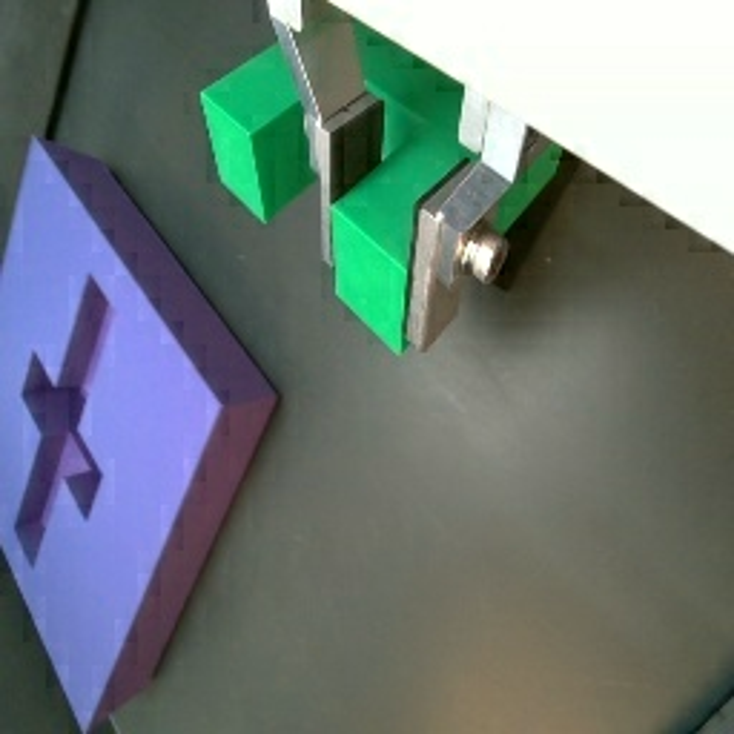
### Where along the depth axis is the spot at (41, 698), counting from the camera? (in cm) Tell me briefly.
Looks like 38.6 cm.

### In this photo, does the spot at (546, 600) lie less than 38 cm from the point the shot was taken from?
yes

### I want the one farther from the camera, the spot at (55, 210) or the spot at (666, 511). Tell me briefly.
Farther: the spot at (55, 210)

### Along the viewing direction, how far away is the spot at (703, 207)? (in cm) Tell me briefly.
Looks like 6.2 cm.

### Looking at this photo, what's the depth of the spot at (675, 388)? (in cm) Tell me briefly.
The camera is 19.0 cm from the spot at (675, 388).

